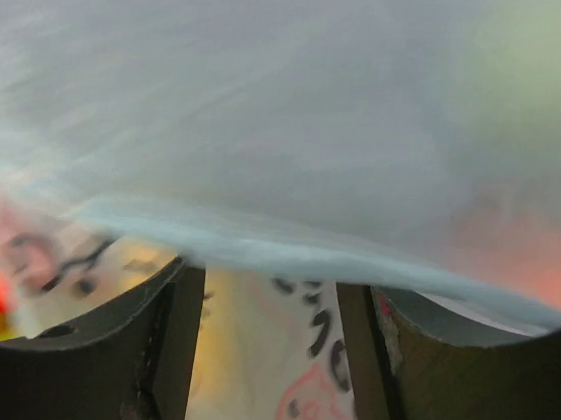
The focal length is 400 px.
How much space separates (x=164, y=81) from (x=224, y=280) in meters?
0.108

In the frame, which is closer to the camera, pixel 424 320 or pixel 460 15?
pixel 424 320

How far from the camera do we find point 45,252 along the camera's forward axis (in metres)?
0.188

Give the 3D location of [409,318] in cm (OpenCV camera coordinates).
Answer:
(2.6, 2.2, 8.2)

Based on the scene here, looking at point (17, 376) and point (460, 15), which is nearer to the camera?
point (17, 376)

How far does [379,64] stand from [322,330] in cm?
13.8

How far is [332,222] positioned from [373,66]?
0.272ft

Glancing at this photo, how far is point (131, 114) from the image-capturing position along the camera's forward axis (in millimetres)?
203

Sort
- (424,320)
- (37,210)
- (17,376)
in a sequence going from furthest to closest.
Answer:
(37,210) → (424,320) → (17,376)

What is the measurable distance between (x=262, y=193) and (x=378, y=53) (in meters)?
0.093

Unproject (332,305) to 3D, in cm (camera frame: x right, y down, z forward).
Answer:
(2.6, 4.8, 20.0)

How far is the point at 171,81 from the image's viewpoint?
205 mm

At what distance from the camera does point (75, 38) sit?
0.208 metres

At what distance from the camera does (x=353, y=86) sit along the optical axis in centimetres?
20.2

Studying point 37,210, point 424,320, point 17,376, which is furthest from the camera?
point 37,210

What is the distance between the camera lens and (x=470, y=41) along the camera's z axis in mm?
199

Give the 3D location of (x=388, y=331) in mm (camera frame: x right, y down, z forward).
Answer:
(24, 27, 88)

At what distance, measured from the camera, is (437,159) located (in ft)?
0.673

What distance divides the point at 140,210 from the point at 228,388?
98mm

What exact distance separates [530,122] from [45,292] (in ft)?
0.837

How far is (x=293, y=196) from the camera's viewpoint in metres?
0.200

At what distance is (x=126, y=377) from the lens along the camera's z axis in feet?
0.245
